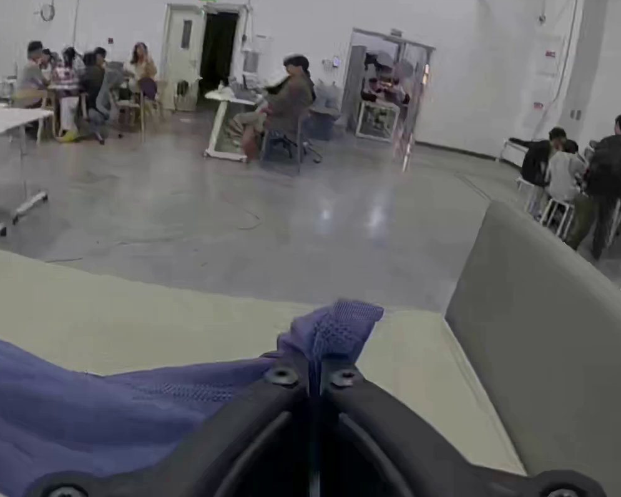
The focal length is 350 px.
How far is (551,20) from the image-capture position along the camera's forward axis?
5.217 meters

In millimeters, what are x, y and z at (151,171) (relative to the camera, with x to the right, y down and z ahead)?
(-1665, -769, 3400)

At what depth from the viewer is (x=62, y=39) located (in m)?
5.053

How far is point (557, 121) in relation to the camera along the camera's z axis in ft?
18.197

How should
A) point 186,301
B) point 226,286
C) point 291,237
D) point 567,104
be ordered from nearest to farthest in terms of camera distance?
point 186,301 → point 226,286 → point 291,237 → point 567,104

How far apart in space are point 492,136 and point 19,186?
26.810ft

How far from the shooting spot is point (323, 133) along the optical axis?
225.19 inches

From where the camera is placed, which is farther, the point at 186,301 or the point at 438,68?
the point at 438,68

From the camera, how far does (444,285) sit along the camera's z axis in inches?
99.40

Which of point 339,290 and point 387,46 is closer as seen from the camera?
point 339,290

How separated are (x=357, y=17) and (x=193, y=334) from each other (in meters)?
6.453

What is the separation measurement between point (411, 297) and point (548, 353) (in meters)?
1.592

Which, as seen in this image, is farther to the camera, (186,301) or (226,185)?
(226,185)

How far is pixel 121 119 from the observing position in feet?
14.943

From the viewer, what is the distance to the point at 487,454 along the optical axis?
77.7cm

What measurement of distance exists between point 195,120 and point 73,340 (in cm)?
551.9

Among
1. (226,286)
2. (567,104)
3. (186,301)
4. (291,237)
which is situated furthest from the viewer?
(567,104)

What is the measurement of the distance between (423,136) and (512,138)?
205.9cm

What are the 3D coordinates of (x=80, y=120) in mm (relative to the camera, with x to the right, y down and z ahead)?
(-2963, -1547, 3708)

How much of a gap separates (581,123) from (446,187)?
4.007m

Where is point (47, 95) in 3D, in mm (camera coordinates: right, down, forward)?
(-3343, -1804, 3380)

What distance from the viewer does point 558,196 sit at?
351.5 cm

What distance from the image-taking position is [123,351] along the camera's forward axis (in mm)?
898
